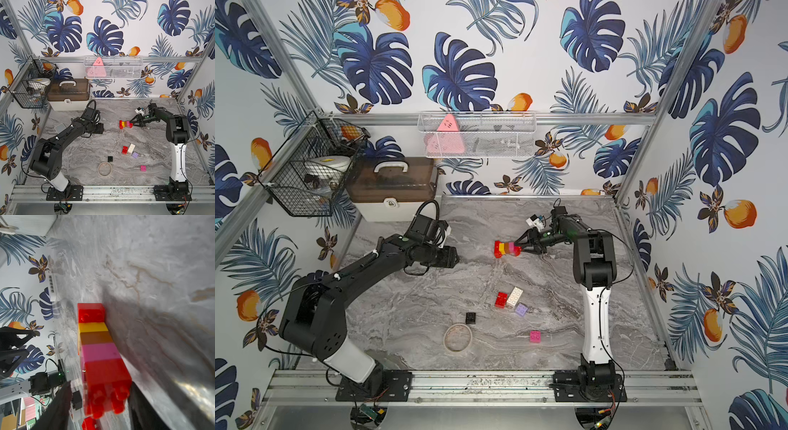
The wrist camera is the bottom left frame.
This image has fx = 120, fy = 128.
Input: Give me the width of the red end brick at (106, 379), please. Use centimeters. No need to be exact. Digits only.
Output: 3
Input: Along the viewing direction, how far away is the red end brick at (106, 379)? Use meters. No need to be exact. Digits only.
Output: 0.08
